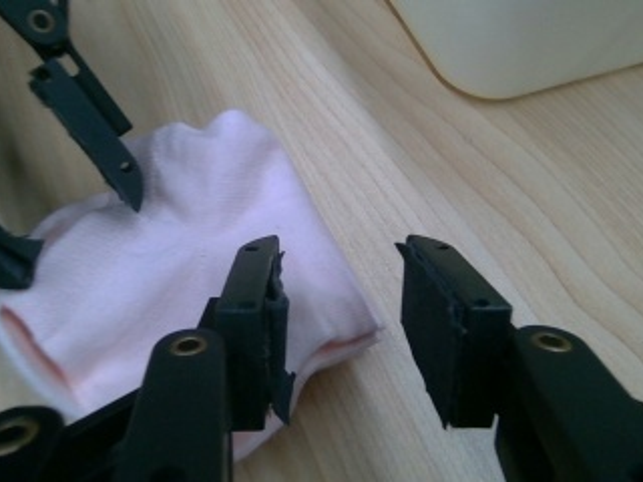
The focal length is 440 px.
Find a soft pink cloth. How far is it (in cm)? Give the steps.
Location: (131, 270)
Edges: (24, 375), (315, 212)
Apparent span = sqrt((315 - 24)^2 + (375 - 212)^2) = 334 px
Actual span: about 7.6 cm
Distance = focal length * actual span / apparent span = 440 * 7.6 / 334 = 10.0 cm
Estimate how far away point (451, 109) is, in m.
0.179
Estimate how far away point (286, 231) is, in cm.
11.0
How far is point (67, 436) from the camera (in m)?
0.055
